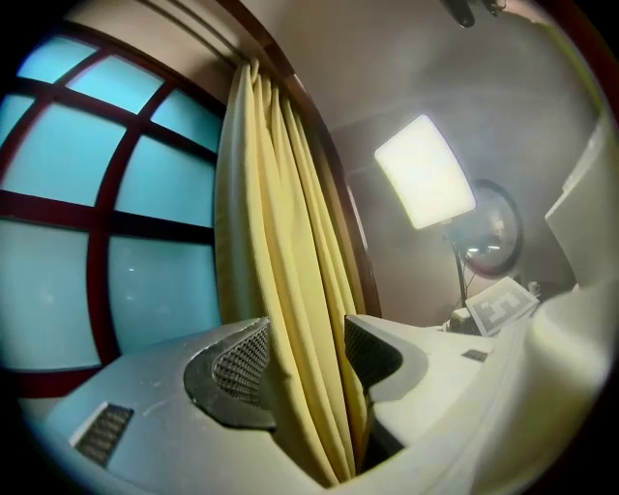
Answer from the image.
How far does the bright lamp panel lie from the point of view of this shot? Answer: about 456 mm
